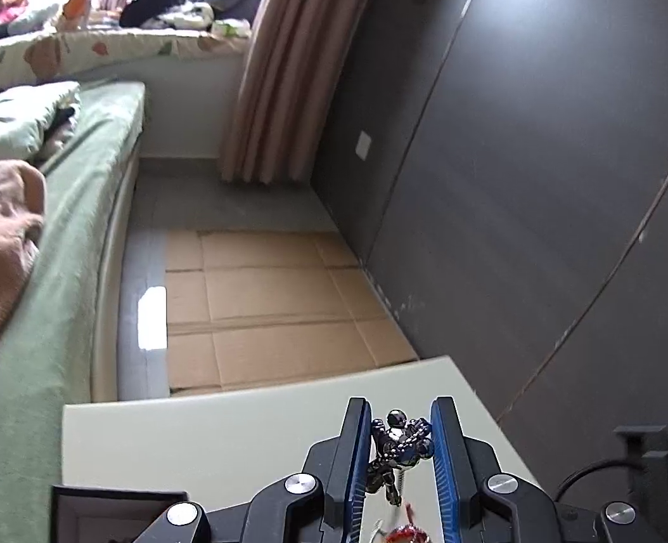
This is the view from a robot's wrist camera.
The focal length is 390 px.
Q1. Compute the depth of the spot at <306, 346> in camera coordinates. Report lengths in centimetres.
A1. 103.9 cm

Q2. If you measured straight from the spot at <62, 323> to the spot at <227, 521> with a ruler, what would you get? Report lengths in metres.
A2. 0.428 m

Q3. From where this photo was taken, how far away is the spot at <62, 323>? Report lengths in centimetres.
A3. 37.5 cm

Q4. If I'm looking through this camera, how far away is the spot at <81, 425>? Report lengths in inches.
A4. 11.0 in

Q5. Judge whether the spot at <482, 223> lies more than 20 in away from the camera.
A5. yes

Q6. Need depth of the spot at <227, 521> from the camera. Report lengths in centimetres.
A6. 6.8 cm

